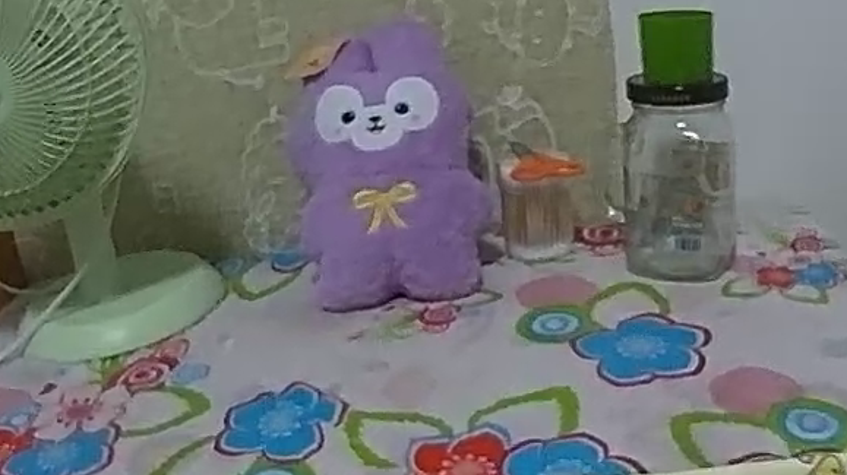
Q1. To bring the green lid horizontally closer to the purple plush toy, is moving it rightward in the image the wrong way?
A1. yes

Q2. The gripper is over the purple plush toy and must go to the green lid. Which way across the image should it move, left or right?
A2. right

